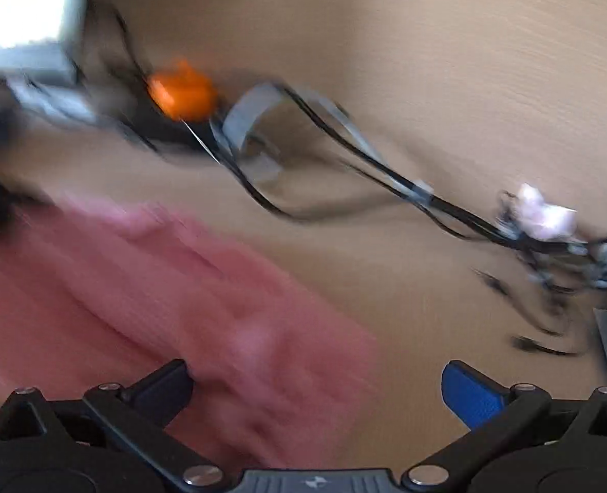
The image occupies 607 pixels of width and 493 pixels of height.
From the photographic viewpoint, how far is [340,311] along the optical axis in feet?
0.770

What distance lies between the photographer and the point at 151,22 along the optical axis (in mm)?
349

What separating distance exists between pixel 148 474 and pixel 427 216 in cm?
30.9

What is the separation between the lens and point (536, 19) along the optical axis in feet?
0.743

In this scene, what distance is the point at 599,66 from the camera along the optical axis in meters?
0.221

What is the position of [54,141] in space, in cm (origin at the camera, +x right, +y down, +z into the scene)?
(-26.4, -11.6, 33.6)

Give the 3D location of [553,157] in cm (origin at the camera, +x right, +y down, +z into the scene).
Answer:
(21.9, -8.3, 28.2)

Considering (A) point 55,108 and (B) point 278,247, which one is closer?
(B) point 278,247

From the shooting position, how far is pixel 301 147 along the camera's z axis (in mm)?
368

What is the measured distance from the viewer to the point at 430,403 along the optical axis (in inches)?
7.65

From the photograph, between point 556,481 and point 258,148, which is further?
point 258,148

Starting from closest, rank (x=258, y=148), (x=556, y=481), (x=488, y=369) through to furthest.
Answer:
(x=556, y=481) → (x=488, y=369) → (x=258, y=148)

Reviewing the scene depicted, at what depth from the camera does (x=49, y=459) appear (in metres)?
0.050

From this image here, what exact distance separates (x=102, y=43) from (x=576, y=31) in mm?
493

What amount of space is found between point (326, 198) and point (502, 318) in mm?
170

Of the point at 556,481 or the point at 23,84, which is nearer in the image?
the point at 556,481

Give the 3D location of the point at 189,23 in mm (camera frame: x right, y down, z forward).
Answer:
(-118, -232, 338)

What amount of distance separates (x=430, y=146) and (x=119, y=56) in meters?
0.362

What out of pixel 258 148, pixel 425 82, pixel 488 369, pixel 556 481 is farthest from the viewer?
pixel 258 148

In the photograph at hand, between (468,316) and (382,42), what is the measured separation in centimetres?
23.3

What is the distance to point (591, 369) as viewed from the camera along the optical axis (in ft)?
0.743

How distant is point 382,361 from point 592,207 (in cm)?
25.8

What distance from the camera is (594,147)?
0.847ft
